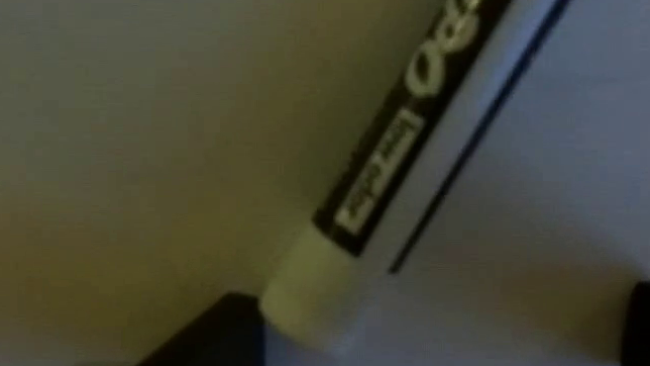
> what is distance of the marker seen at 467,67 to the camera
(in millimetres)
Looks like 119 millimetres.
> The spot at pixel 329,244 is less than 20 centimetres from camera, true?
yes
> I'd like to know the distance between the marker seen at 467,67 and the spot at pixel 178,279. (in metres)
Close to 0.067 metres.
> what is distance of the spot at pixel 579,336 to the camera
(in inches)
That's 6.1 inches.
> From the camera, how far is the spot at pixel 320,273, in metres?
Somewhere near 0.130 metres.
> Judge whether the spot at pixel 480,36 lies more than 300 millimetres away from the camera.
no
